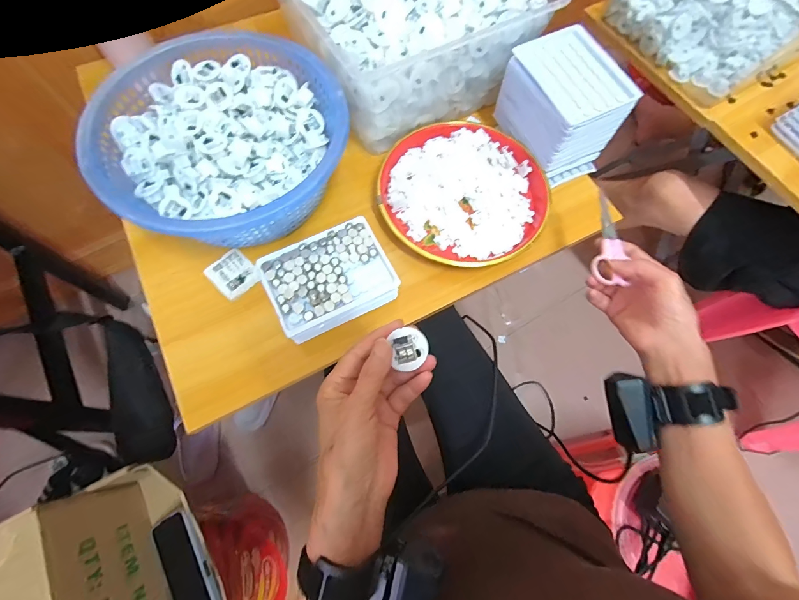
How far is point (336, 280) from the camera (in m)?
0.383
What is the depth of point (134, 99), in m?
0.380
